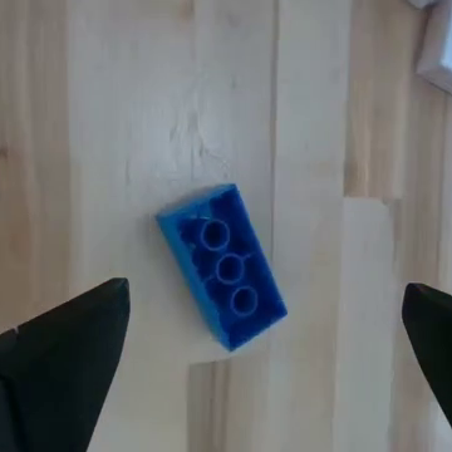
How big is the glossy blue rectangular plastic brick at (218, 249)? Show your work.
Real span ≈ 6.4 cm
Endpoints: (194, 199), (259, 333)
Span in the image = √((259 - 194)² + (333 - 199)²) = 149 px
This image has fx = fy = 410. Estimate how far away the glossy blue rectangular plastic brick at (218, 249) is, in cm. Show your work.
Distance = focal length × real span / span in the image = 410 × 6.4 / 149 = 17.6 cm
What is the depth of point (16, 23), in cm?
15.0
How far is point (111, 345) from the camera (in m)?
0.09
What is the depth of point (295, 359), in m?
0.21
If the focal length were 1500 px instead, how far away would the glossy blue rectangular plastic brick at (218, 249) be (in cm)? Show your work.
Distance = focal length × real span / span in the image = 1500 × 6.4 / 149 = 64.4 cm
